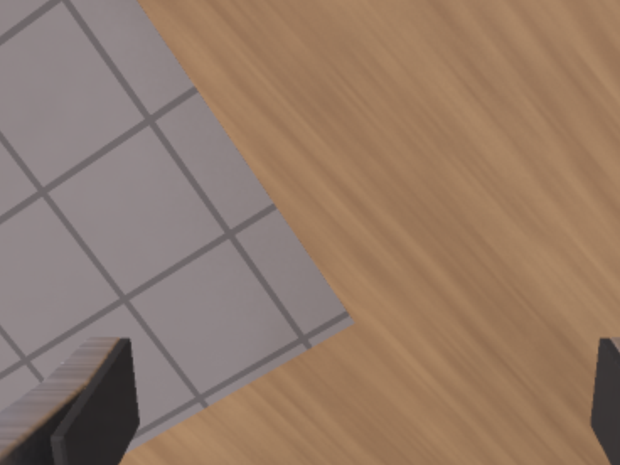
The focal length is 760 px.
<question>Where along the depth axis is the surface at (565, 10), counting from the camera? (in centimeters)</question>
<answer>about 24.7 cm</answer>
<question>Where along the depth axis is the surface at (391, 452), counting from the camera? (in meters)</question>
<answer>about 0.299 m</answer>
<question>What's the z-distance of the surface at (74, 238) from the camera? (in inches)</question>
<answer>about 11.2 in</answer>
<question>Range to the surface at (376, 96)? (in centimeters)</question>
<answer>about 26.1 cm</answer>
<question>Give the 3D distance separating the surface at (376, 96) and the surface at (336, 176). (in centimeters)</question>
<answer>about 3.1 cm</answer>
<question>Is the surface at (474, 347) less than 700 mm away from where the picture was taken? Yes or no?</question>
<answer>yes</answer>
